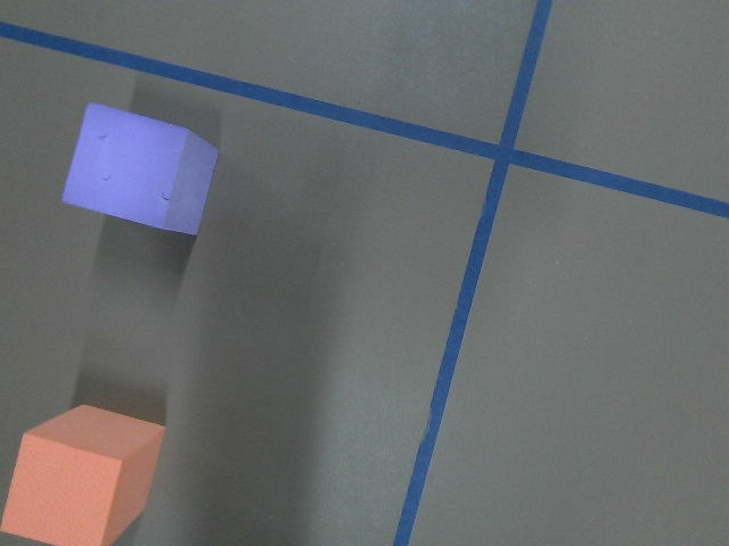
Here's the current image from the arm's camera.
camera to the spot at pixel 168,313 distance pls
Reply in plain English.
In camera coordinates, the spot at pixel 168,313 has a depth of 365 mm.

Roughly how far is the spot at pixel 310,51 from the spot at pixel 418,51 in the actual scene? Reply in plain English.
The spot at pixel 310,51 and the spot at pixel 418,51 are 74 mm apart.

Does the spot at pixel 491,269 fall at a range of less than 800 mm from the camera?
Yep

Estimate the distance that separates the spot at pixel 111,337 and the spot at pixel 168,313. Reply in plain English.
The 3D distance between the spot at pixel 111,337 and the spot at pixel 168,313 comes to 44 mm.

I want to know how far the spot at pixel 125,399 is from the camera. Reply in plain English.
The spot at pixel 125,399 is at a depth of 367 mm.

What depth does the camera see the spot at pixel 310,51 at? Reply in plain English.
Along the camera's viewing axis, the spot at pixel 310,51 is 359 mm out.

